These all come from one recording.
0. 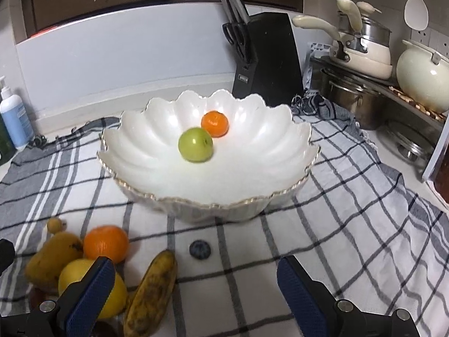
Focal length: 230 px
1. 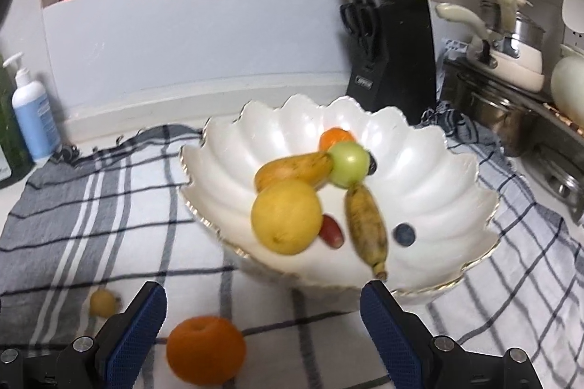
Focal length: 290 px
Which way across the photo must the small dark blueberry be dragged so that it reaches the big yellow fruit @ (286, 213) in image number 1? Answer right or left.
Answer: left
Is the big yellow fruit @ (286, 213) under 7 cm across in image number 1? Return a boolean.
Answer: true
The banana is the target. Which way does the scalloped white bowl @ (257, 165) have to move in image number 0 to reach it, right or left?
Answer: left
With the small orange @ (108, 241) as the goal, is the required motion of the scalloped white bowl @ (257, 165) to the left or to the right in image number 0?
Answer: left
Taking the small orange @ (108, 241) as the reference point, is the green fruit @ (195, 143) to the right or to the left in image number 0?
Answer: right
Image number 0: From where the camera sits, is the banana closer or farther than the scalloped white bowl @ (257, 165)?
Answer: closer
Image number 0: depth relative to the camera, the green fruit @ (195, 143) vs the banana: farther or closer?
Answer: farther
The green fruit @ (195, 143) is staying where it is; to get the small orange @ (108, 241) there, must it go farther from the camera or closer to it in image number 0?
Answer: farther
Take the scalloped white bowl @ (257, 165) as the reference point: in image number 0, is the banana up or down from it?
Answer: down
